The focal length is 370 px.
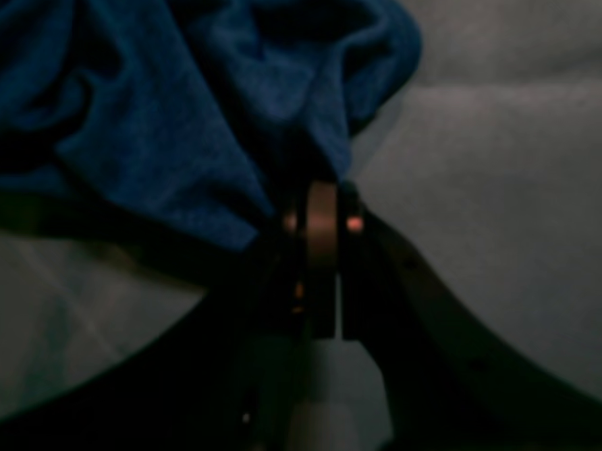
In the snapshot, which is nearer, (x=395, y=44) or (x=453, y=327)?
(x=453, y=327)

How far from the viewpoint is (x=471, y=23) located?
128 millimetres

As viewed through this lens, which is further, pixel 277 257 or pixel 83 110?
pixel 83 110

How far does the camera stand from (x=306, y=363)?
117 millimetres

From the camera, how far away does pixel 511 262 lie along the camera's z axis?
119 millimetres

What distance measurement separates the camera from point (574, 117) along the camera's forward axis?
0.12 metres

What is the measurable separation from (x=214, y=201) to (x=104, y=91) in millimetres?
47

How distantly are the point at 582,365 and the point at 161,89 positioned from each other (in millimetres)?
161

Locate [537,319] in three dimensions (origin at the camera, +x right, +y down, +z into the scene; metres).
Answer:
(0.079, 0.031, 0.116)

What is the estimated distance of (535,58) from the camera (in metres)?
0.13

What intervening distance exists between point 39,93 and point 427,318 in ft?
0.43

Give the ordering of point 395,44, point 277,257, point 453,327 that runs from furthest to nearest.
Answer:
point 395,44 → point 277,257 → point 453,327

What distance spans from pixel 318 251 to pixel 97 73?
0.295ft

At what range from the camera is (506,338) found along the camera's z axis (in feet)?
0.38

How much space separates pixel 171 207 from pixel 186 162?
14 mm

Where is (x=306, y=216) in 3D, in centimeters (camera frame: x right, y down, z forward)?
(0.2, -0.2, 9.8)

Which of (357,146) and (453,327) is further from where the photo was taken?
(357,146)

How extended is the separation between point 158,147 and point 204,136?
0.01m

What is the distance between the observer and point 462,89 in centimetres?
12.6

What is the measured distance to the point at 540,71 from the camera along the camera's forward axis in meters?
0.12

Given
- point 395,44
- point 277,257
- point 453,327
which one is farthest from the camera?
point 395,44

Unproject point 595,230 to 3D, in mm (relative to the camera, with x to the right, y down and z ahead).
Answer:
(101, 2, 118)

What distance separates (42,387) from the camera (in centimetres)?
12.0
